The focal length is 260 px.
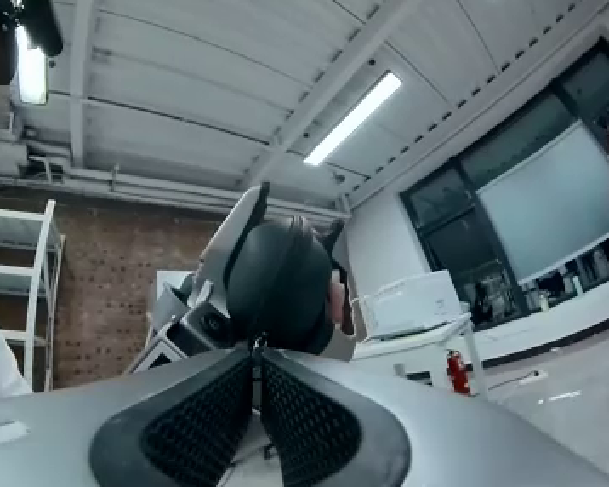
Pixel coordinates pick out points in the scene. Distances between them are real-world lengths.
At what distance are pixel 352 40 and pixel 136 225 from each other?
2.668 meters

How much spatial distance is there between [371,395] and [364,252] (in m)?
3.953

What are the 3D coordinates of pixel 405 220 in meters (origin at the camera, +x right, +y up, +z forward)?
(1.414, 0.303, 3.541)

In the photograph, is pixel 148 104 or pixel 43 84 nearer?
pixel 43 84

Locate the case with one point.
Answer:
(279,281)

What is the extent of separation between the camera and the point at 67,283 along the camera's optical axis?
1654mm

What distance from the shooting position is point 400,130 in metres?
2.923

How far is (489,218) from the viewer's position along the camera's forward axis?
290.4 centimetres

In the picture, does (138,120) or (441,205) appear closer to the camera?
(138,120)

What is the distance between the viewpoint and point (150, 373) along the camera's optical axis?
7.4cm

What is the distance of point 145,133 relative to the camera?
6.652 ft

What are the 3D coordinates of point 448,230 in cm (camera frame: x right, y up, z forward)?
(189.1, 14.2, 325.3)

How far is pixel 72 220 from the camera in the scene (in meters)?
1.854

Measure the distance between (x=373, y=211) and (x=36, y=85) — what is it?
13.437 feet

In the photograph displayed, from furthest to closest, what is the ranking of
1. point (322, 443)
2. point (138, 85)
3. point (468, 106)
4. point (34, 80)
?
point (468, 106) > point (138, 85) > point (34, 80) > point (322, 443)

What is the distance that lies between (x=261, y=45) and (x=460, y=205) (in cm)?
297.7

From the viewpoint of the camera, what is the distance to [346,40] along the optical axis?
175.9 centimetres

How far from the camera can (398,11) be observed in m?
1.426
